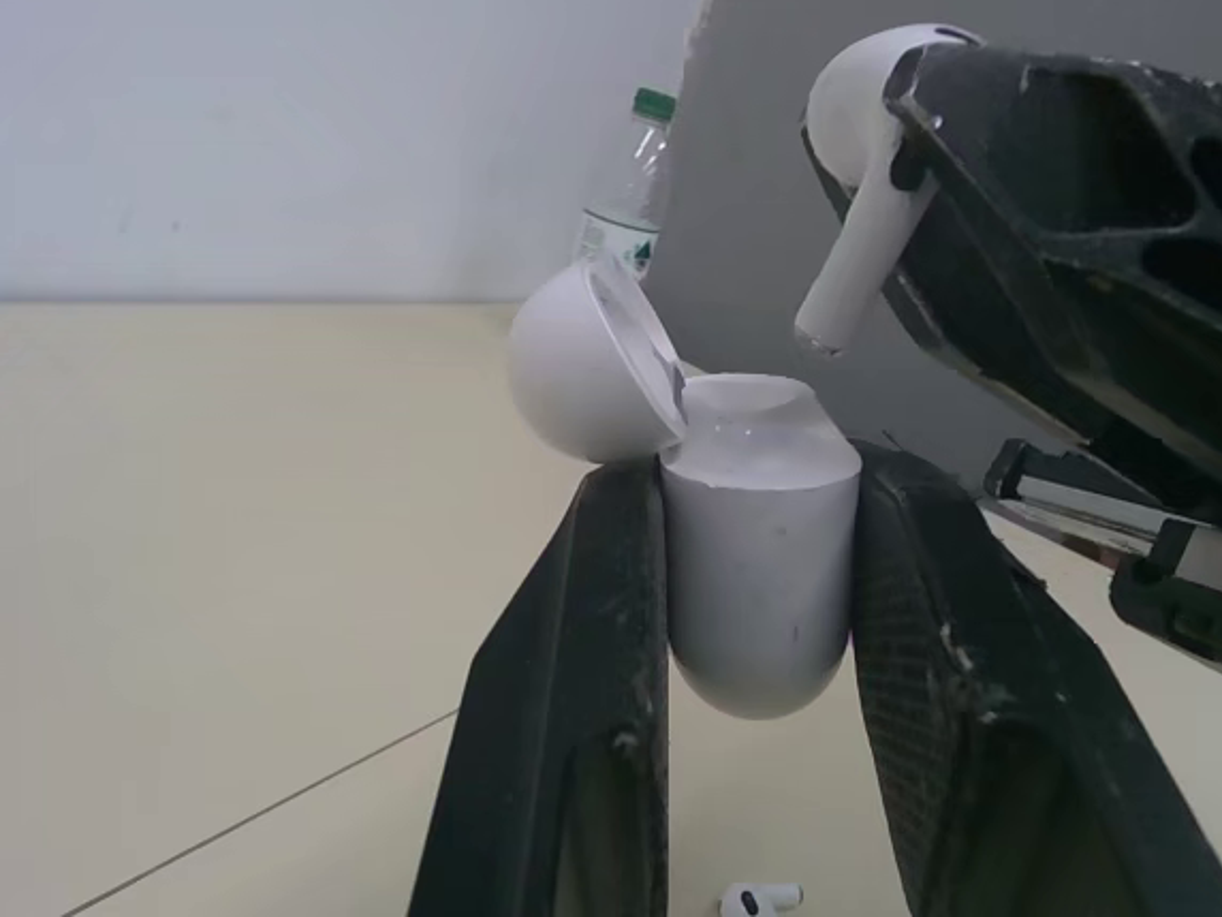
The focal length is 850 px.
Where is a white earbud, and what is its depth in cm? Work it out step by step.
Location: (851, 131)
Edge pixels: (814, 347), (906, 26)
Size in the image = √((906 − 814)² + (347 − 26)²) = 334 px
Physical size ≈ 3.0 cm
Depth = focal length × physical size ÷ size in the image = 850 × 3.0 ÷ 334 = 7.6 cm
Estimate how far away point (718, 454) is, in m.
0.08
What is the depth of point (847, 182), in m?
0.08
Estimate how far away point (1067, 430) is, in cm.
9.4
